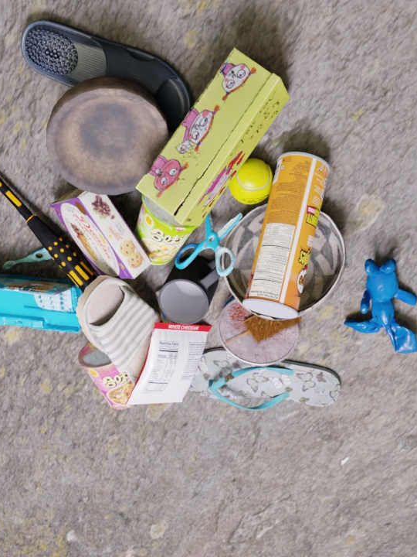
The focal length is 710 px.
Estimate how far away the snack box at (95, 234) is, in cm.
107.3
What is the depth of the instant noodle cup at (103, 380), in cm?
121.5
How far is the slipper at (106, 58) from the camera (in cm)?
98.4
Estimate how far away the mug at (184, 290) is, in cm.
109.7
